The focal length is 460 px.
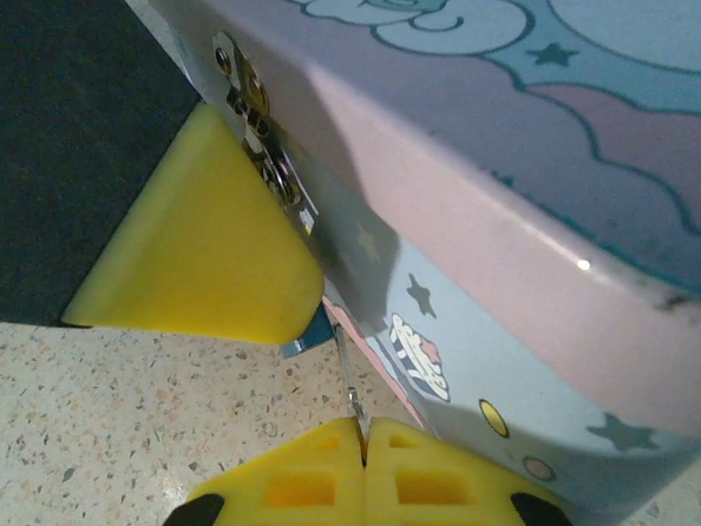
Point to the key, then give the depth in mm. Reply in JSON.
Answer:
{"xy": [348, 380], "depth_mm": 151}

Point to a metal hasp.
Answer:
(253, 109)

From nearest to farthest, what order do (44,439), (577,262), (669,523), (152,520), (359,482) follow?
(577,262)
(359,482)
(669,523)
(152,520)
(44,439)

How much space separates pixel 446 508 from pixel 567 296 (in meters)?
0.04

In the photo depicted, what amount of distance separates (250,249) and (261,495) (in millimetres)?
36

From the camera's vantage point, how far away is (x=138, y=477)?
155 millimetres

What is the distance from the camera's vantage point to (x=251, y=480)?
67mm

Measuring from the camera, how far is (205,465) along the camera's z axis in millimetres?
152

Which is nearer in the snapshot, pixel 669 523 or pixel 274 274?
pixel 274 274

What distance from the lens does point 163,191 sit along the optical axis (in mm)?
62

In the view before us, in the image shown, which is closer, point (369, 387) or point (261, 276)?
point (261, 276)

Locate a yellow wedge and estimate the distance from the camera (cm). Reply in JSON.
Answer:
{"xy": [203, 256], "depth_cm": 6.7}

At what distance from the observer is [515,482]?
0.212 feet

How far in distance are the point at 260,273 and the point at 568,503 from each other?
5.8 cm

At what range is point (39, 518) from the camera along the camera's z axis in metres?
0.16

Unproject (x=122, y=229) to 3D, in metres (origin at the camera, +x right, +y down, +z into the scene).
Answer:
(-0.030, -0.004, 0.060)

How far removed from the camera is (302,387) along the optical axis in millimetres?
157

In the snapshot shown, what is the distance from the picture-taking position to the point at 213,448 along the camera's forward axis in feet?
0.51

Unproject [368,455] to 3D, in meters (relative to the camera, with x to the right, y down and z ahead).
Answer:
(0.003, 0.031, 0.074)

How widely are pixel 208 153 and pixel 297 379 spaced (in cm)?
10.9
